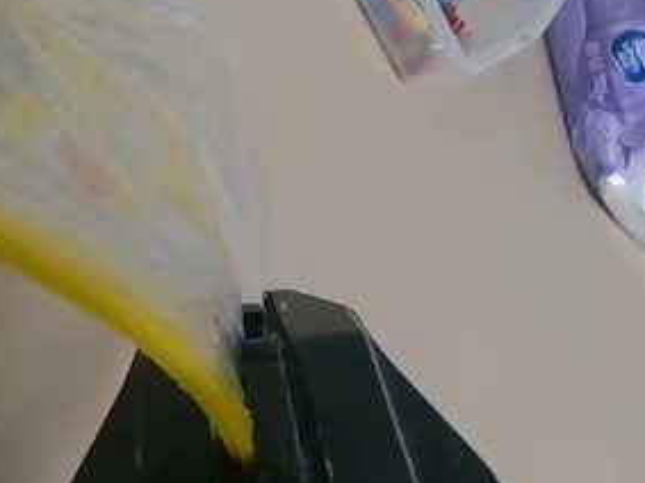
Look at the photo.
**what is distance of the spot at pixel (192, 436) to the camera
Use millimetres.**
69 millimetres

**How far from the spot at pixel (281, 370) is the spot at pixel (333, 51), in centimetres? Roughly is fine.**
23 centimetres

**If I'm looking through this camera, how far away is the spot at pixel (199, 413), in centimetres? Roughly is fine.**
7 centimetres

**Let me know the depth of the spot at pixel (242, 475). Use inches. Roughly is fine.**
3 inches

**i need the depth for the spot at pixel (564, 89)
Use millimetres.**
465 millimetres

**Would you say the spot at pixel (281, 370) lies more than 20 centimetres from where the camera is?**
no

